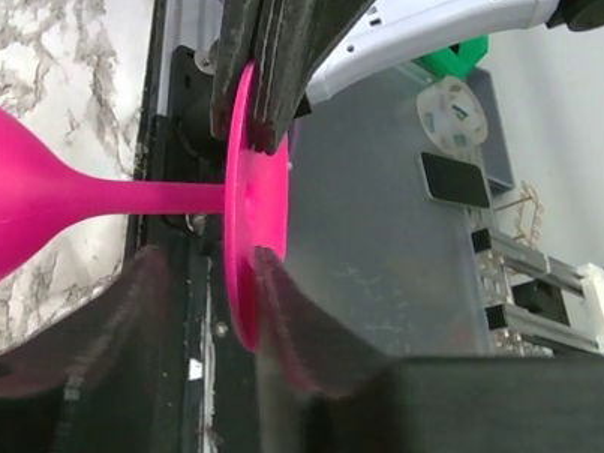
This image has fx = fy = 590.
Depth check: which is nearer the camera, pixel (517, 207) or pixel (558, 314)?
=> pixel (558, 314)
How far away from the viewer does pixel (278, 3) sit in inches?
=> 5.0 inches
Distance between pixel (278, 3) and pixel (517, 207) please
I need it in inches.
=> 96.3 inches
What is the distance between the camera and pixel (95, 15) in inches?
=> 20.6 inches
